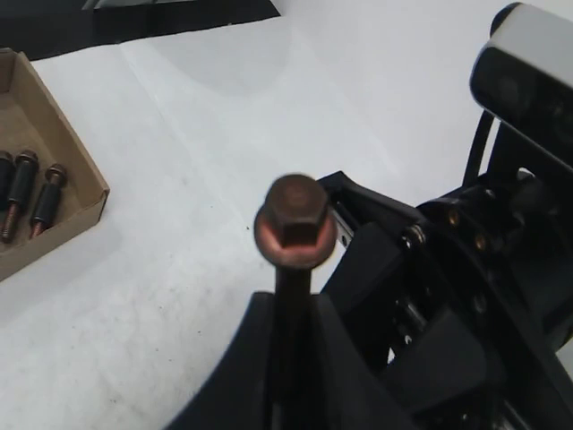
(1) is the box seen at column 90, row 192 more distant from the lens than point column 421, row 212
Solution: Yes.
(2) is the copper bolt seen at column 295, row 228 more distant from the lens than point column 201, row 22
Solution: No.
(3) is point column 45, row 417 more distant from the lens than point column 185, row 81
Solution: No.
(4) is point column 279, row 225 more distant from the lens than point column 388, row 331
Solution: No.
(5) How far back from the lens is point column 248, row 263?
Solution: I'd say 43.7 centimeters.
